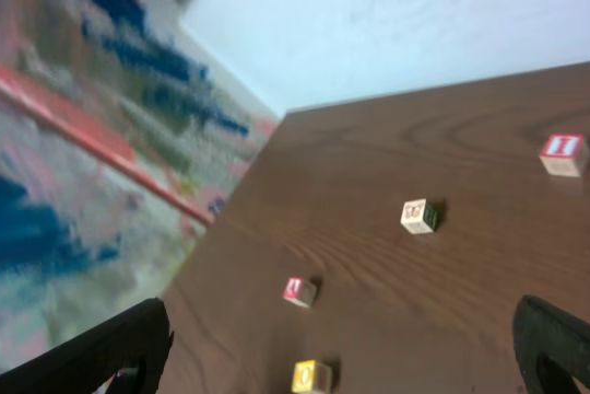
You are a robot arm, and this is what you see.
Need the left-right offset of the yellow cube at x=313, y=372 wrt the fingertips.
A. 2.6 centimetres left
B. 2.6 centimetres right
A
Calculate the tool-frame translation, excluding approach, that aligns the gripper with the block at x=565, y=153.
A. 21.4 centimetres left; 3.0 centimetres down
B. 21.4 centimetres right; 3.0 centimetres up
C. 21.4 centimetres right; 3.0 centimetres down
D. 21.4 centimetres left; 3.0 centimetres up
C
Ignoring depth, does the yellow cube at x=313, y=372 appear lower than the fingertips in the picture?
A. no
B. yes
B
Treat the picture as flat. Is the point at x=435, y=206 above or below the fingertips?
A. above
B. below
A
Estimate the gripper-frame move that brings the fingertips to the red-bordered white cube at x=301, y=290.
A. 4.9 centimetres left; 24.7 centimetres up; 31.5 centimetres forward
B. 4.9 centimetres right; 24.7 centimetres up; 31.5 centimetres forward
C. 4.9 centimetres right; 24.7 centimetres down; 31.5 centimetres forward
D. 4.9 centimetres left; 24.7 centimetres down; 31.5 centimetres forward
D
